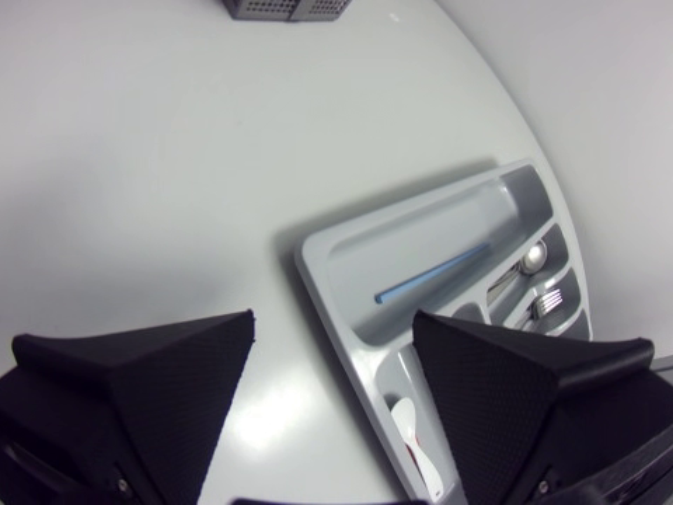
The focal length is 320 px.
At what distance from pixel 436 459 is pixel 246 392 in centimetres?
17.8

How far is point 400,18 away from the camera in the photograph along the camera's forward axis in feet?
1.365

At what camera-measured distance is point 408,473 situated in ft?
0.608

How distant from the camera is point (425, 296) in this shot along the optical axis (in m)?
0.262

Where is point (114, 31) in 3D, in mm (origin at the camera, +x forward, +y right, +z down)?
(182, -203, -196)

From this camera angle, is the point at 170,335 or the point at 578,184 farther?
the point at 578,184

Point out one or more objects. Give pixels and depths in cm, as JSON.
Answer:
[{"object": "organizer tray", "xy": [365, 267], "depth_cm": 24.5}]

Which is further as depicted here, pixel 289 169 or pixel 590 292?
pixel 590 292

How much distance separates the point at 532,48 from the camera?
0.474 metres

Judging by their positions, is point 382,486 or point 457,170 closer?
point 382,486

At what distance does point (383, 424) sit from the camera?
0.186 meters

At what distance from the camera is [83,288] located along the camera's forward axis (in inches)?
5.70

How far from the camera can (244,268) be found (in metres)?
0.201

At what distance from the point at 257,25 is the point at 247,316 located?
0.304 meters

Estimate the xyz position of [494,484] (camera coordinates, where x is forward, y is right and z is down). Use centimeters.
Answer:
(5.5, 3.8, 5.7)

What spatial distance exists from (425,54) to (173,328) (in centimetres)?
50.2

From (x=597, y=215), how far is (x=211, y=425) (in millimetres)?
775

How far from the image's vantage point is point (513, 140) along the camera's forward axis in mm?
476
